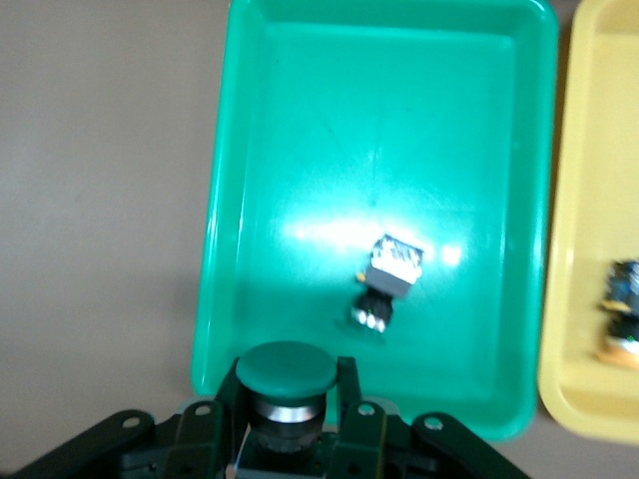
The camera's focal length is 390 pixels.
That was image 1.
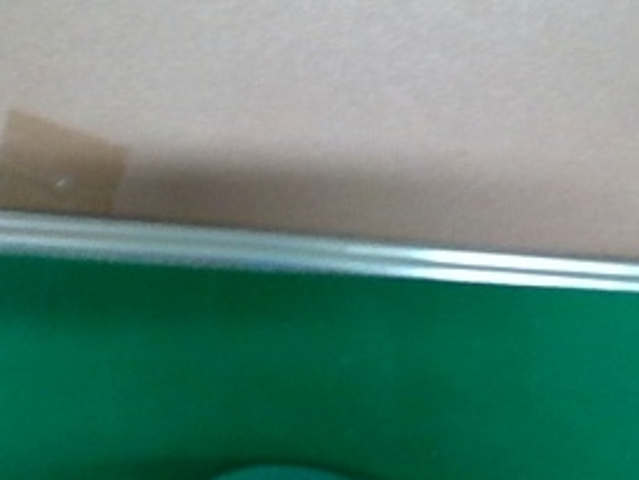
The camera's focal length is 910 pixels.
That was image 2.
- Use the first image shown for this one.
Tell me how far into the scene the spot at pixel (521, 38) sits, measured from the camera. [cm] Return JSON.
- {"estimate_cm": 30.4}
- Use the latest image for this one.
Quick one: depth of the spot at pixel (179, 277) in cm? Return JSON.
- {"estimate_cm": 15.0}
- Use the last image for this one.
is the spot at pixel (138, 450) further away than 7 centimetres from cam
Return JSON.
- {"estimate": true}
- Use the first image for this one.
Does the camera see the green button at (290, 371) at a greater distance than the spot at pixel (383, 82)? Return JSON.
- {"estimate": false}
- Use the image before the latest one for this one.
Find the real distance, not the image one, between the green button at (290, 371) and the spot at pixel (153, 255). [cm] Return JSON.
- {"estimate_cm": 22.4}
